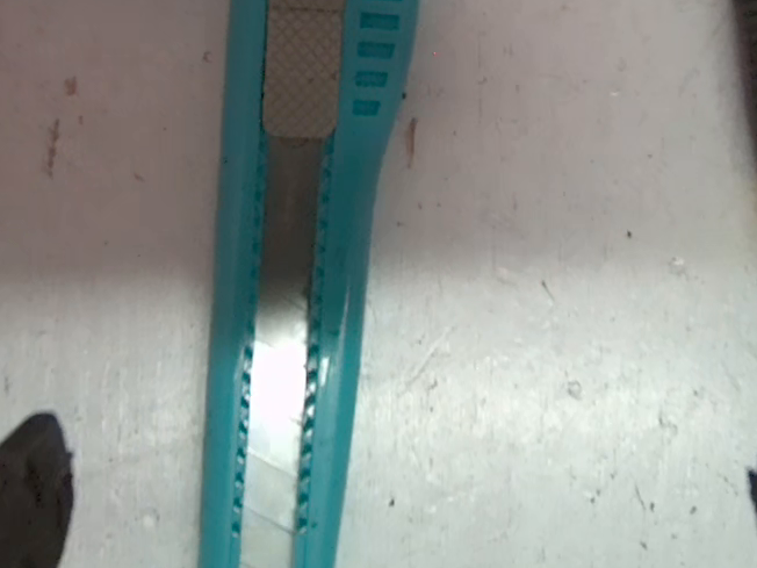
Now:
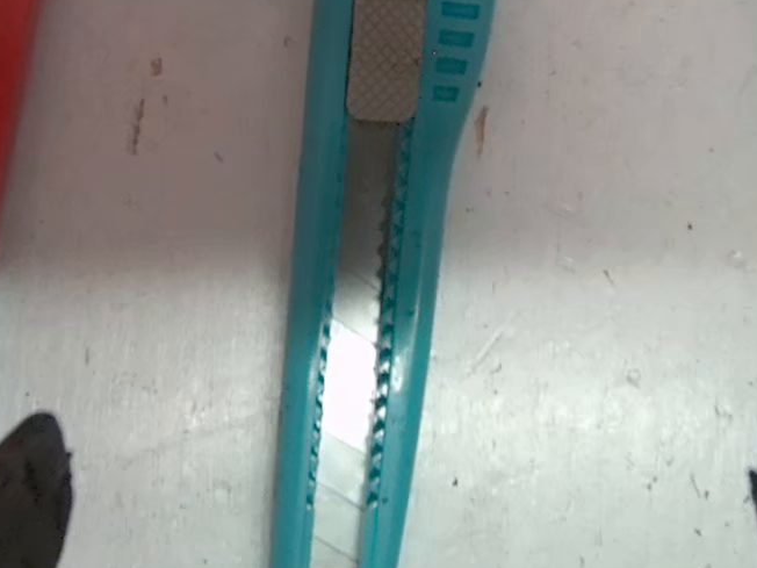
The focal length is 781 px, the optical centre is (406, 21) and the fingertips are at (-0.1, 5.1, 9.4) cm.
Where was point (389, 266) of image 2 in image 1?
[314, 285]
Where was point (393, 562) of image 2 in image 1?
out of view
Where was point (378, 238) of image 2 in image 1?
[303, 256]
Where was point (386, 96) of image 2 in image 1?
[303, 112]
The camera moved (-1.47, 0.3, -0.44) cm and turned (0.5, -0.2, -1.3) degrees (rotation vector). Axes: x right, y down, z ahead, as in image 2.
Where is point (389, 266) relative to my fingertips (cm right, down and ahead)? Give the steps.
In image 1: (314, 285)
Lens distortion: small
Without the rotation = (314, 285) rotated by (-0.5, 0.2, 1.3) degrees = (310, 290)
Parallax in x = 310 - 389 = -79 px
Pixels from centre = 310 - 406 = -96 px
Depth = (focal length * move right - pixels from centre * move ahead) / parallax = (781 * (-1.47) - (-96) * (-0.44)) / (-79) = (-1148.07 - 42.24) / (-79) = -1190.31 / (-79) = 15.1 cm
Right of the camera ~ -0.3 cm
Down from the camera ~ 4.4 cm
Offset = (right, down, depth) - fingertips = (-0.3, 4.4, 15.1) - (-0.1, 5.1, 9.4) = (-0.2, -0.7, 5.7) cm
Would closing now pinch that exact spot? no
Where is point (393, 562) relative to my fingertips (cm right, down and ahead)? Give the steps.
In image 1: out of view, so can't triangulate
Estimated depth ~ 15.3 cm
Right of the camera ~ -0.3 cm
Down from the camera ~ 9.9 cm
Offset = (right, down, depth) - fingertips = (-0.3, 9.9, 15.3) - (-0.1, 5.1, 9.4) = (-0.2, 4.8, 5.9) cm
Would closing now pinch that exact spot? no
